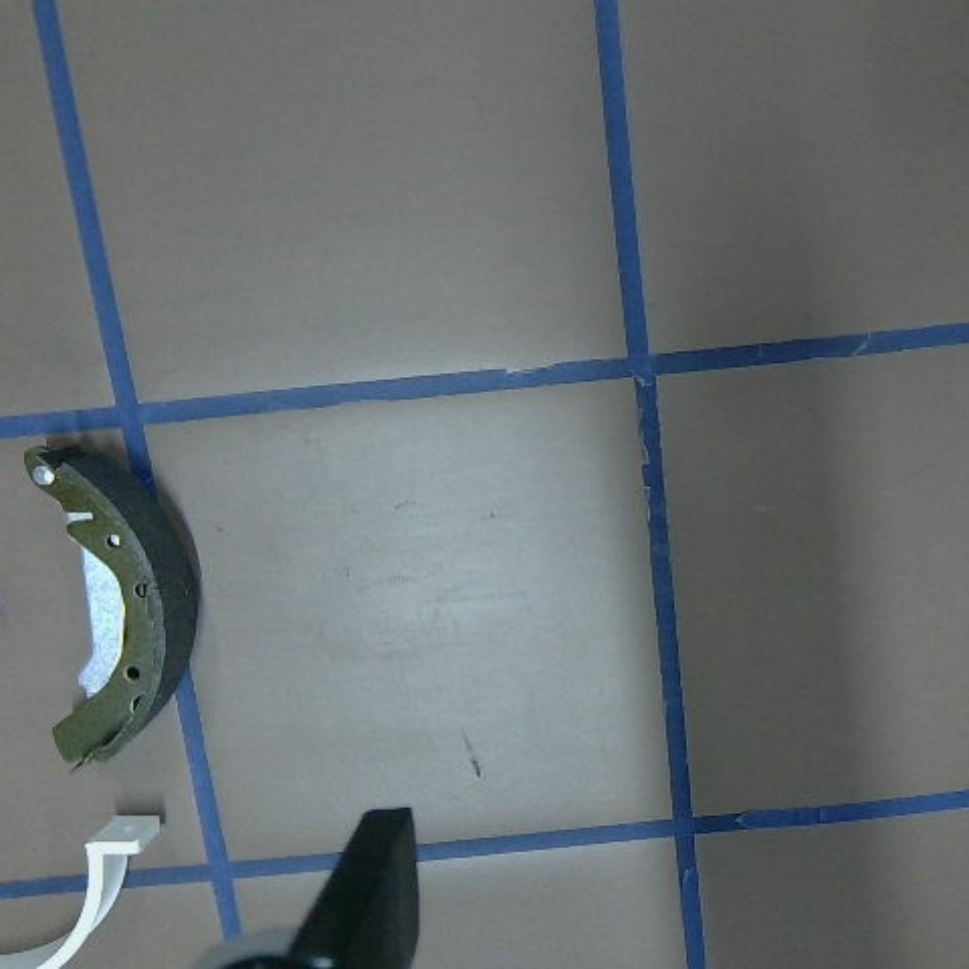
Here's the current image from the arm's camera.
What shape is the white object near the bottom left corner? It is a curved strip with a flat, block-like end.
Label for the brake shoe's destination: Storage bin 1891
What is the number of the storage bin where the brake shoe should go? The brake shoe should go in storage bin 1891.
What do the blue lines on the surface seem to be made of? They seem to be made of adhesive tape.
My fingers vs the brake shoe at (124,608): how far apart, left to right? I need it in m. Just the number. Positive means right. -0.251
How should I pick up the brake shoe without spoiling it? Hold it by its metal parts and keep grease and dirt off the dark friction lining.
